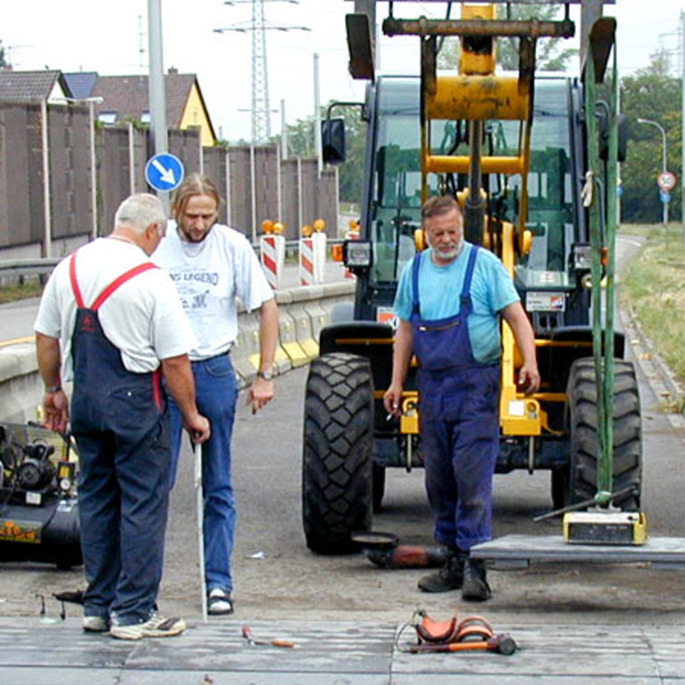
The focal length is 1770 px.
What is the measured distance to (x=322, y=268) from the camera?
38.1 m

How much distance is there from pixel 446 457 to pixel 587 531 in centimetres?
89

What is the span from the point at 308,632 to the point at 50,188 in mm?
31665

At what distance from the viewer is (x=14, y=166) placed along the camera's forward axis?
35.7m

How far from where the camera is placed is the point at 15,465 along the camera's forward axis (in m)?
8.73

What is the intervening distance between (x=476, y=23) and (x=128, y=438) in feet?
10.2

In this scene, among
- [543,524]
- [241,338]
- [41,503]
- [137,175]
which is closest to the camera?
[41,503]

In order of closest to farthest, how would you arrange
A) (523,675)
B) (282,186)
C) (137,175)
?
(523,675)
(137,175)
(282,186)

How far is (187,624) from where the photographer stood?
7113 millimetres

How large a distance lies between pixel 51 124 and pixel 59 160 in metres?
0.88

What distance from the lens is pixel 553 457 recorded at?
31.3 ft

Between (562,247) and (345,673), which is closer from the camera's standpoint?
(345,673)

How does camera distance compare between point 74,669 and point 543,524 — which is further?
point 543,524

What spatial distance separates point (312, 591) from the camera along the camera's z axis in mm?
8438

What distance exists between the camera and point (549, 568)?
8.98 m

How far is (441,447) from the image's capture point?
8.27 m

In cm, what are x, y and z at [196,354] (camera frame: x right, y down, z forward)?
(-63, 5, 759)

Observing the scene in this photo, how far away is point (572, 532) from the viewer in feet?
25.2

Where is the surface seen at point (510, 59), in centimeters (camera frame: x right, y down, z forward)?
(121, -204, 1270)

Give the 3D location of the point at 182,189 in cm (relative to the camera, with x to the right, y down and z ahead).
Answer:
(-69, -66, 763)

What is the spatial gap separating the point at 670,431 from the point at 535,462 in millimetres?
5930

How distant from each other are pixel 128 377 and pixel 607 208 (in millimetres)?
2392

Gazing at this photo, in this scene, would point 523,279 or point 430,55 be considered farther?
point 523,279
